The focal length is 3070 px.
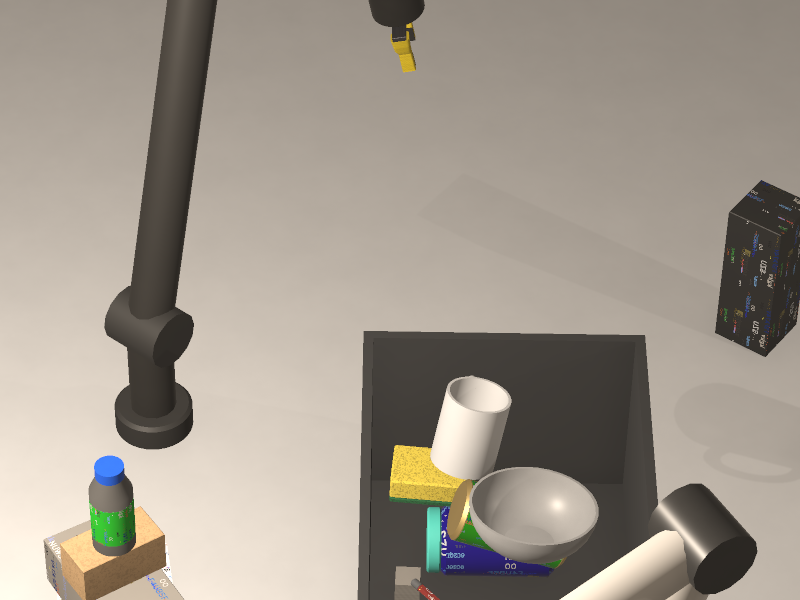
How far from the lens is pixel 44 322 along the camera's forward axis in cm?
358.8

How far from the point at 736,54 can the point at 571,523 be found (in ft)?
3.37

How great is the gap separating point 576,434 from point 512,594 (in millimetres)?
197

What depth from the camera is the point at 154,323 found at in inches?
130.86

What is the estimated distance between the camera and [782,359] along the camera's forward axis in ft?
11.68

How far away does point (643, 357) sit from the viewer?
3239 millimetres

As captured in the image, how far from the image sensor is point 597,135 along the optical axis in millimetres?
3858

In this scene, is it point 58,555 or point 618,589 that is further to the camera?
point 58,555

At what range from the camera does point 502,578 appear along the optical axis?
3.30 m

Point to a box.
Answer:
(761, 270)

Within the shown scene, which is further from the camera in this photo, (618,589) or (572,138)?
(572,138)

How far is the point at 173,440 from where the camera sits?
343.1 centimetres

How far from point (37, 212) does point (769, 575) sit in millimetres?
1024

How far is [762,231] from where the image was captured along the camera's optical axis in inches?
135.79

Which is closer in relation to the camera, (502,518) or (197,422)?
(502,518)

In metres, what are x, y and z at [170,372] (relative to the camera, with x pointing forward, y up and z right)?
(3.393, -0.080, -0.254)

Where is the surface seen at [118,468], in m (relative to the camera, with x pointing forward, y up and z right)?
(3.067, -0.169, -0.282)

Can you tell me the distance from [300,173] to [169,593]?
79.4cm
